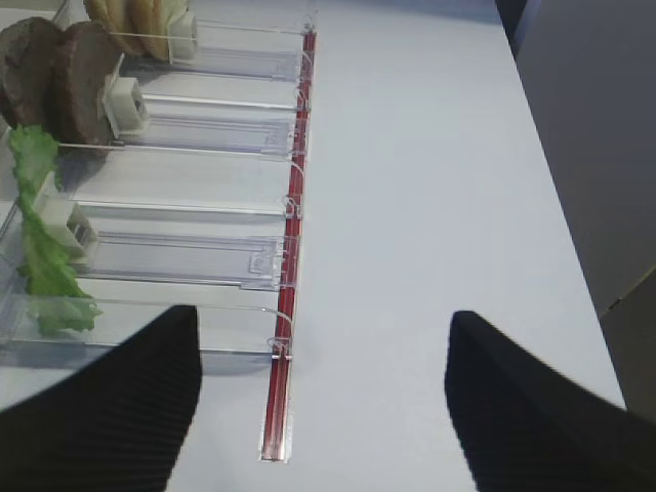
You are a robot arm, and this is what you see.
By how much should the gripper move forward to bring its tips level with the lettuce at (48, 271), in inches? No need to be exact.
6 in
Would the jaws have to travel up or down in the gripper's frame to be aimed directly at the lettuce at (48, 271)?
down
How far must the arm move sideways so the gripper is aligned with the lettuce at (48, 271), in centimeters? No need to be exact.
15 cm left
